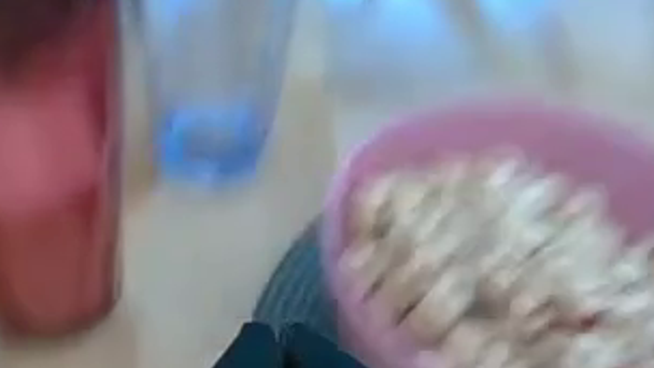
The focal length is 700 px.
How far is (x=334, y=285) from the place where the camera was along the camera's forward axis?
230 millimetres

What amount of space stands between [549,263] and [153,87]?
0.190 m

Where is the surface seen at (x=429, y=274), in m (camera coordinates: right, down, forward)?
(0.033, 0.031, 0.243)

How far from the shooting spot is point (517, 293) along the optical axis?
0.783ft

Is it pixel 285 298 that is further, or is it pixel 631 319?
pixel 285 298

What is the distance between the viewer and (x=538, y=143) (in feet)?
1.001

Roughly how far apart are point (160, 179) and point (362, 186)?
0.129 m

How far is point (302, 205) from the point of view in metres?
0.353

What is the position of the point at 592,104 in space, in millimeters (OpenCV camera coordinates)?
(154, -46, 449)

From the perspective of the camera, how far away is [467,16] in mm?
512

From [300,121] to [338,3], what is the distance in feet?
0.457

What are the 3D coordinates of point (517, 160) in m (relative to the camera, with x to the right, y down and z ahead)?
(0.075, -0.009, 0.301)

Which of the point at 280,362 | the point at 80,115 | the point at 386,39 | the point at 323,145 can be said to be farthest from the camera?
the point at 386,39

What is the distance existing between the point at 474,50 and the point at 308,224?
0.665ft

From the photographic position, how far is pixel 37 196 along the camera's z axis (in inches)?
8.28

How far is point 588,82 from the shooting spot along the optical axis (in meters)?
0.467

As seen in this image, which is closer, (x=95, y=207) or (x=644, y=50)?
(x=95, y=207)

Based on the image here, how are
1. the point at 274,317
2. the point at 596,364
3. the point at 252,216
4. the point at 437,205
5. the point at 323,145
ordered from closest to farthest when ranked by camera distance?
the point at 596,364 < the point at 437,205 < the point at 274,317 < the point at 252,216 < the point at 323,145

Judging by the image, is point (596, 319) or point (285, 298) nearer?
point (596, 319)

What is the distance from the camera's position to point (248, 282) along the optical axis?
311 millimetres

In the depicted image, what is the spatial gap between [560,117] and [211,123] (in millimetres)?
150

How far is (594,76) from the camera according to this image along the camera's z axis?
1.548 ft

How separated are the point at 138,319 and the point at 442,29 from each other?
0.305 metres
